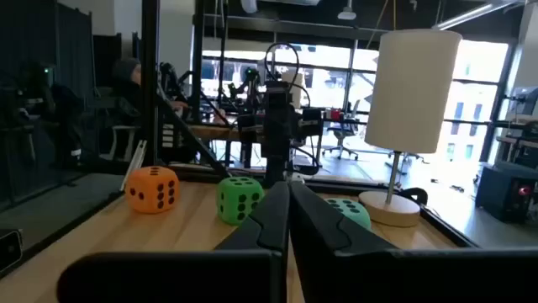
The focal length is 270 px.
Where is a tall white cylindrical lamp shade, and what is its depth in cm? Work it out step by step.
Pixel: (416, 88)
Endpoints: (402, 151), (422, 29)
Apparent size = sqrt((422 - 402)^2 + (151 - 29)^2) = 124 px
Actual size ≈ 23.8 cm
Depth = focal length * actual size / apparent size = 270 * 23.8 / 124 = 51.8 cm
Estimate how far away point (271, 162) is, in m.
0.751
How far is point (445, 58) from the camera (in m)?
0.514
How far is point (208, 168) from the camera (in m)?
0.847
